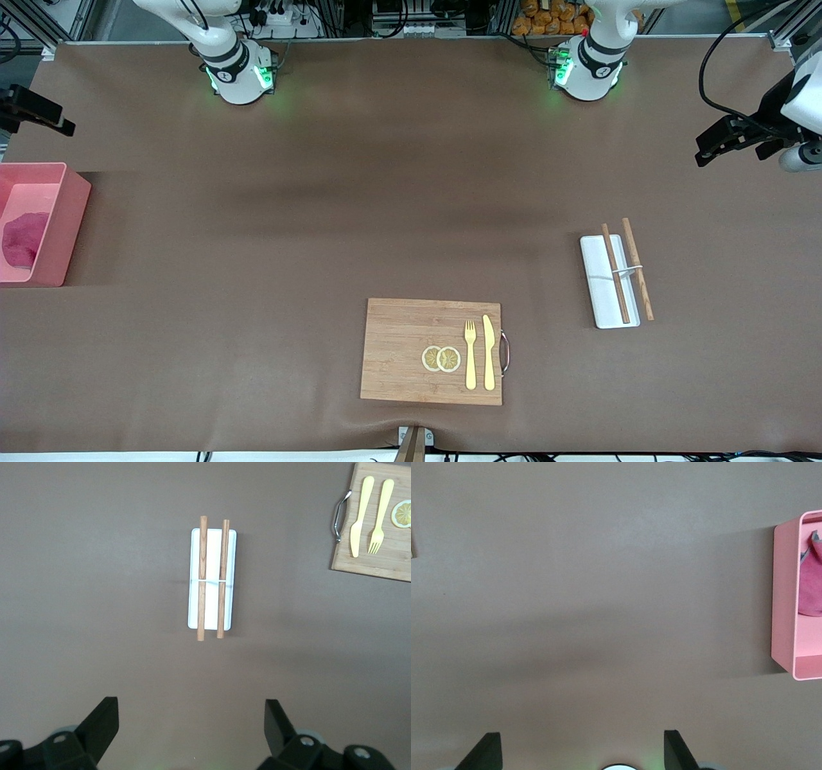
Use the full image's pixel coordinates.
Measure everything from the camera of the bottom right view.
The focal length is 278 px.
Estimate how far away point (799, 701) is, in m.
0.672
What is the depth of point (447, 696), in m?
0.719
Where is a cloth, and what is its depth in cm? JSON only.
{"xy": [815, 583], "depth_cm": 56.7}
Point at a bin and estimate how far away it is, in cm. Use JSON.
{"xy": [784, 590], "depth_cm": 56.2}
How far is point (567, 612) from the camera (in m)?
0.650
